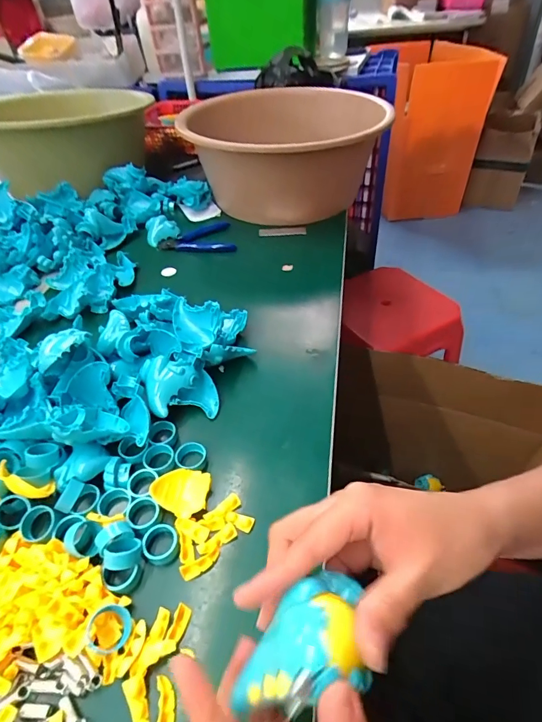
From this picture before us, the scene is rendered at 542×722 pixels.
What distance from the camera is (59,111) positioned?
2.471 feet

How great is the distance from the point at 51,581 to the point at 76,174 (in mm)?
690

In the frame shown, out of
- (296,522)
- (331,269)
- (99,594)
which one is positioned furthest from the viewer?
(331,269)

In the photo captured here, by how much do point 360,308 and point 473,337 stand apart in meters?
1.06

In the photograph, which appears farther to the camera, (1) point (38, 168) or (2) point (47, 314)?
(1) point (38, 168)

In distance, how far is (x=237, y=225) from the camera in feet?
2.12

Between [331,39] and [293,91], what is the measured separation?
503 mm

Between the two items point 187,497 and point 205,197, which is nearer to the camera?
point 187,497

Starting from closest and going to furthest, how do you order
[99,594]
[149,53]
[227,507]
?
[99,594], [227,507], [149,53]

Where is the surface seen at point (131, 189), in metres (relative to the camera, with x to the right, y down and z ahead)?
(-0.238, -0.292, 0.677)

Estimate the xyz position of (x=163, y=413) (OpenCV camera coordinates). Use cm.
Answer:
(-9.8, 4.7, 36.2)

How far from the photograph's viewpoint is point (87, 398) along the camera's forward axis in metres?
0.39

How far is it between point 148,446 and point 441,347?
0.79 m

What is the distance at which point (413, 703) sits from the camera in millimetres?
305

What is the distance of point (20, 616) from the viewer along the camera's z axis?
0.25 metres

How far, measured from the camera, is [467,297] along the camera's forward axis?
1.84 m

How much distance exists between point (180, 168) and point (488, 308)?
5.037 ft

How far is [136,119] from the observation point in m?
0.69

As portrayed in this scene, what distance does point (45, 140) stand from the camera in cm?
66.3

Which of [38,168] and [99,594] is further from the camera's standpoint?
[38,168]

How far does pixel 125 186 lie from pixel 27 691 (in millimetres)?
674

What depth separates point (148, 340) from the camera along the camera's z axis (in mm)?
436

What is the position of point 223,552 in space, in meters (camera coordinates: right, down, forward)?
(-0.035, 0.141, 0.293)
